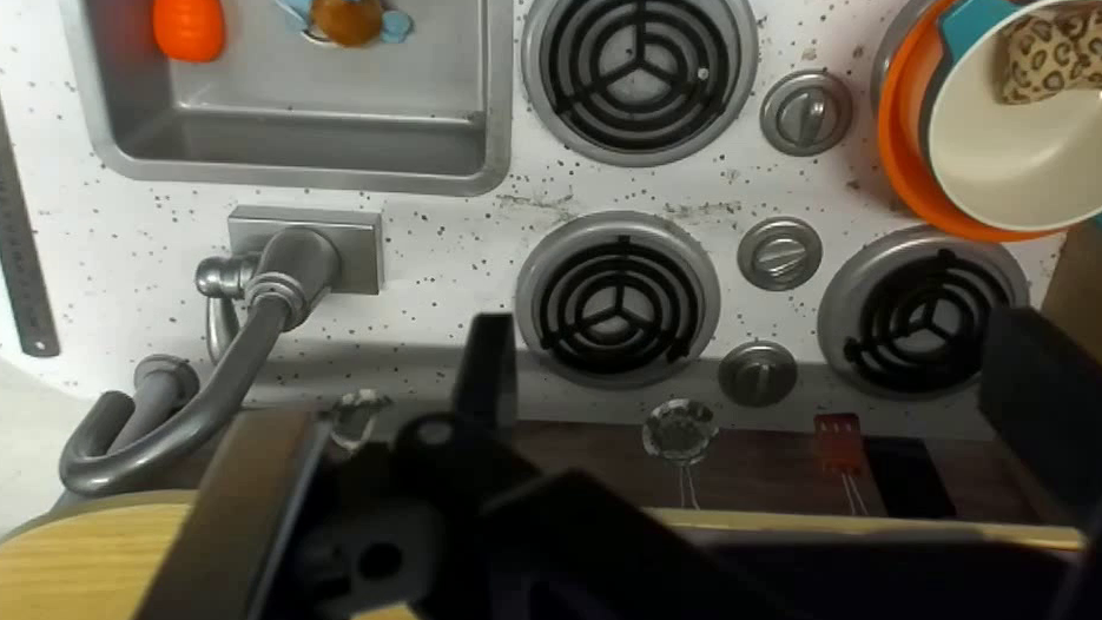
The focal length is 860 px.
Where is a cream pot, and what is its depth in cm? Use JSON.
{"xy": [1043, 159], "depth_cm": 48.9}
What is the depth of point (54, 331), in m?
0.589
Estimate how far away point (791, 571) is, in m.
0.089
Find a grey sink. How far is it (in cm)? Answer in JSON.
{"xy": [500, 31], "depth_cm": 49.5}
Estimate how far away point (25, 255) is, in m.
0.562
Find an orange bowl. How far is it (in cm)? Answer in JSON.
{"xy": [908, 147], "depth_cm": 46.4}
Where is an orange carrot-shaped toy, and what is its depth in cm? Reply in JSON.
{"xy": [189, 12], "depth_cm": 54.0}
